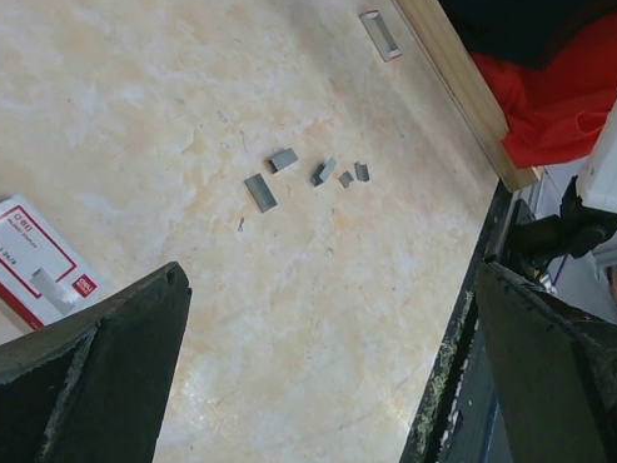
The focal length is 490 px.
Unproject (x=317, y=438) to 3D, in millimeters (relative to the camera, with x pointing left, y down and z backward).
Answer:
(-7, 150, -359)

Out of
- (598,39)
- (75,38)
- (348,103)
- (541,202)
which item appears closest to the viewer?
(75,38)

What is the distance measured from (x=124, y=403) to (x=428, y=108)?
63.9 centimetres

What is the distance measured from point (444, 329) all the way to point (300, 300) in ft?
0.684

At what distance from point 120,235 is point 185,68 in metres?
0.154

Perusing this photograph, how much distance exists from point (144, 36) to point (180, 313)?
28.9 cm

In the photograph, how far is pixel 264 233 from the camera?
0.386 meters

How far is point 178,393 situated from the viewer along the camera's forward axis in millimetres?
297

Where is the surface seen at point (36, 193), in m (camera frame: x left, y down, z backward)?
(0.151, -0.021, -0.276)

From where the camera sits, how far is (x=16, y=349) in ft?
0.287

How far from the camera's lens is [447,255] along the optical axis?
57.9 centimetres

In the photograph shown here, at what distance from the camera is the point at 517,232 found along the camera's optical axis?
2.363 feet

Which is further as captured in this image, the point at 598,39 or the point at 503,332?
the point at 598,39

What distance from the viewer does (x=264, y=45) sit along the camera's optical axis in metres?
0.461

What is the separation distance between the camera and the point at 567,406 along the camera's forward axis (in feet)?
0.295

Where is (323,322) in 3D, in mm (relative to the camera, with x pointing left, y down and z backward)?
(-13, 74, -401)

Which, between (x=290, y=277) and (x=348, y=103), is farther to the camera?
(x=348, y=103)

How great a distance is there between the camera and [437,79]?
72.9cm

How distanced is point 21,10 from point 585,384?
354mm

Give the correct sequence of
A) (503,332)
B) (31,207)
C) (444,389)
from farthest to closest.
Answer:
(444,389) > (31,207) > (503,332)

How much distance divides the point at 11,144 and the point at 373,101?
0.398 meters

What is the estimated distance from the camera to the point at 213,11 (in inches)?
16.71

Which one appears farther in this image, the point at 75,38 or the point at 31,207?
the point at 75,38
